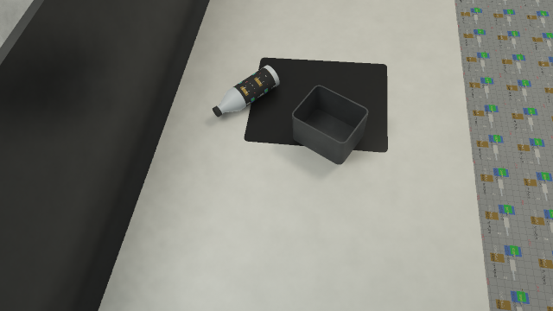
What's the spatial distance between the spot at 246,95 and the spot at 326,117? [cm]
24
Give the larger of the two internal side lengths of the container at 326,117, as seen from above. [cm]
16
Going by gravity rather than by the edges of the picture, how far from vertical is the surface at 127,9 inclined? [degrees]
0
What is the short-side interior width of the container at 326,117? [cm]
12
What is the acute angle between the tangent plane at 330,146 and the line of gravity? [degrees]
0
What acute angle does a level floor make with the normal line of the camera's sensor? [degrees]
59
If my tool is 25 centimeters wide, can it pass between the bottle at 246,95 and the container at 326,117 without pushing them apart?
no
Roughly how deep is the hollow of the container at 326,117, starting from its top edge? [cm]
10
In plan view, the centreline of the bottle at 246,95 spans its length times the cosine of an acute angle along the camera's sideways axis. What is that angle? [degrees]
39
